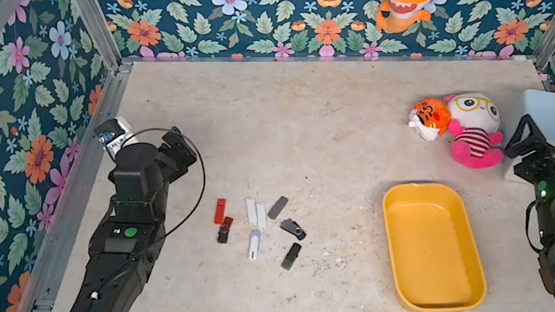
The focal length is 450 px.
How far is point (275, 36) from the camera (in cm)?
121.6
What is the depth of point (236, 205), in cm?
95.9
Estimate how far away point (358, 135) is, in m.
1.08
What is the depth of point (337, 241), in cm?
91.2
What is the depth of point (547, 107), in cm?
92.5
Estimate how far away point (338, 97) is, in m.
1.16
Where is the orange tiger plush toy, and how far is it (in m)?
(429, 118), 1.027 m
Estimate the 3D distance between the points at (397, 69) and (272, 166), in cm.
44.6
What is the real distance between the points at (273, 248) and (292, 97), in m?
0.39
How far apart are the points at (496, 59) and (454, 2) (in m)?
0.24
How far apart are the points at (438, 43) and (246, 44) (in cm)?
52.9
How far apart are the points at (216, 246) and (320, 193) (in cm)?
24.5
